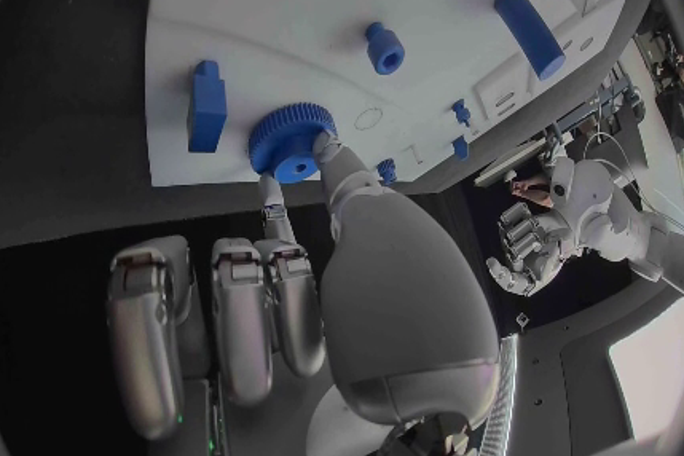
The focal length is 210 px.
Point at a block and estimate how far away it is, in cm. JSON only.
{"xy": [206, 102], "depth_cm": 6.5}
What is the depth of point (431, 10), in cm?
6.8
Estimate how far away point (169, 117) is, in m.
0.085
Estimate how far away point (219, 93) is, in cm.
6.9
